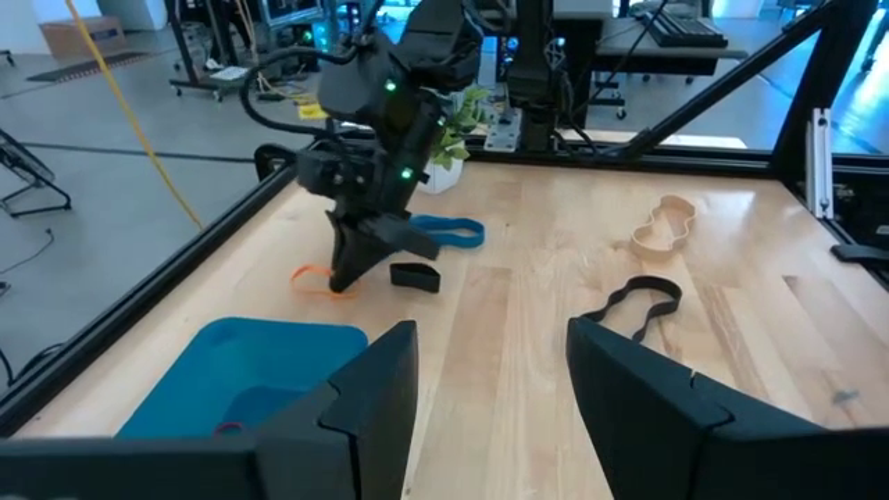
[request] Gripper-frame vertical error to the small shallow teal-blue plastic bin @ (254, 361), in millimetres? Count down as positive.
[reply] 141
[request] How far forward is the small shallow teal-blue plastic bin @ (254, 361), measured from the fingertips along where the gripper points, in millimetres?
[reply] 201
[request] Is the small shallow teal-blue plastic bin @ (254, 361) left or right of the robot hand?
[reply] left
